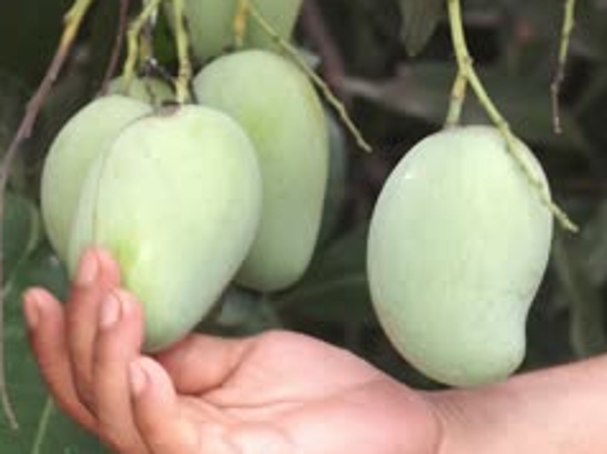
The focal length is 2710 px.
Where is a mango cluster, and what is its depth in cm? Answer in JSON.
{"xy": [195, 187], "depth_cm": 100.0}
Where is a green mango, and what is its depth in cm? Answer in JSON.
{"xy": [460, 256], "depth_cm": 101.5}
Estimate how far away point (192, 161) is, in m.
1.000
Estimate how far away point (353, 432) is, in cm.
103.4
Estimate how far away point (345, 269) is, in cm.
158.4
